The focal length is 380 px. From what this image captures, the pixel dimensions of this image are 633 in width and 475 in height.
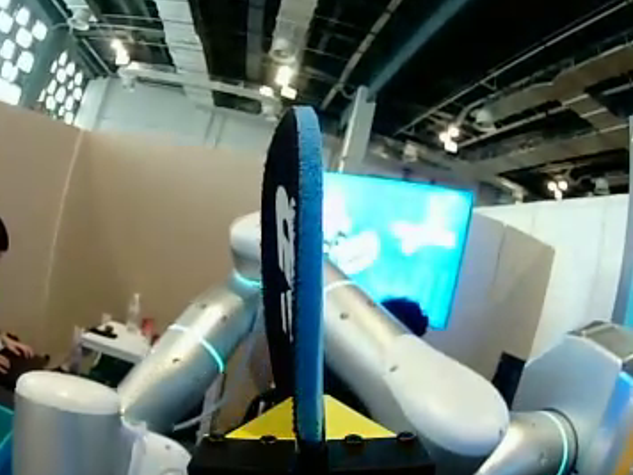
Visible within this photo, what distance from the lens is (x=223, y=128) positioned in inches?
291.04

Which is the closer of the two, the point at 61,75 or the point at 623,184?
the point at 623,184

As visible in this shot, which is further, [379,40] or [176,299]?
[379,40]

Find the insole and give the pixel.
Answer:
(299, 262)

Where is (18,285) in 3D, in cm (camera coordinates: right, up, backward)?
(-211.5, -31.4, -204.0)

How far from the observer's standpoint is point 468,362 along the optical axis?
2350 mm

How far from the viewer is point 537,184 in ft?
22.021

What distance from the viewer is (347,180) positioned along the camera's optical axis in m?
1.920

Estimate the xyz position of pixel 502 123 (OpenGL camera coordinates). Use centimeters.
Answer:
(328.2, 204.4, -588.0)

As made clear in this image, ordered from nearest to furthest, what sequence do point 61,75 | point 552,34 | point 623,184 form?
point 552,34
point 623,184
point 61,75

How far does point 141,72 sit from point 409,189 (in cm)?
691.1

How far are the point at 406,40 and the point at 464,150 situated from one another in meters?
3.297

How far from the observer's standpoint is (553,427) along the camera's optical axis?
0.372m

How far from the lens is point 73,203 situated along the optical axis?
231.7 cm

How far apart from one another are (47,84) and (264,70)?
4168mm

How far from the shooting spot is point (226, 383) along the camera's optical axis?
83.56 inches

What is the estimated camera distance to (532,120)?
534.1cm

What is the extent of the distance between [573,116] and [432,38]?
282.2 centimetres
